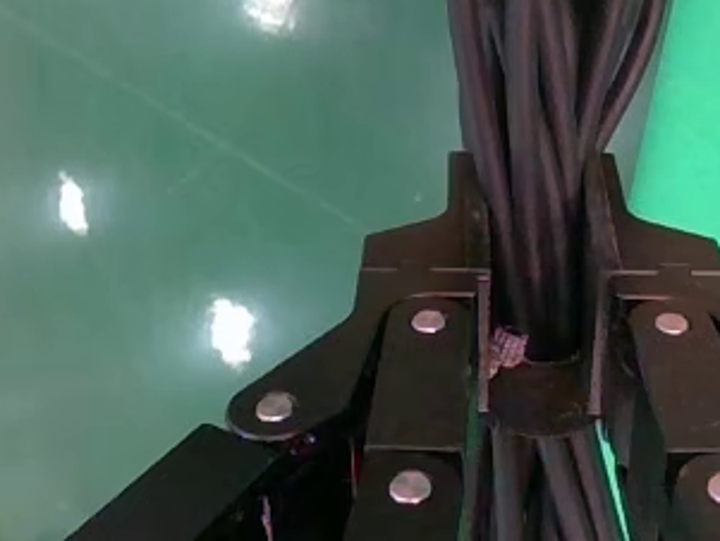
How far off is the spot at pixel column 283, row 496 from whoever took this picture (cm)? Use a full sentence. The z-distance from the camera to the spot at pixel column 283, row 496 is 10.7 centimeters.
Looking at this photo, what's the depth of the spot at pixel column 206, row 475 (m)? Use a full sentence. Relative to the camera, the spot at pixel column 206, row 475 sits at a depth of 0.104 meters.
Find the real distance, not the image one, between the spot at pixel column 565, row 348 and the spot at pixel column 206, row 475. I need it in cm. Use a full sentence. Going straight from the spot at pixel column 565, row 348 to the spot at pixel column 206, row 475 covers 6.6 centimeters.
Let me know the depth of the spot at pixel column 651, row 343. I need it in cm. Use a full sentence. Along the camera's viewing axis, the spot at pixel column 651, row 343 is 11.5 centimeters out.
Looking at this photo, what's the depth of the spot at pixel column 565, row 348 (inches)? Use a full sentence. The spot at pixel column 565, row 348 is at a depth of 6.0 inches.
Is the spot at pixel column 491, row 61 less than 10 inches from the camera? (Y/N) Y.
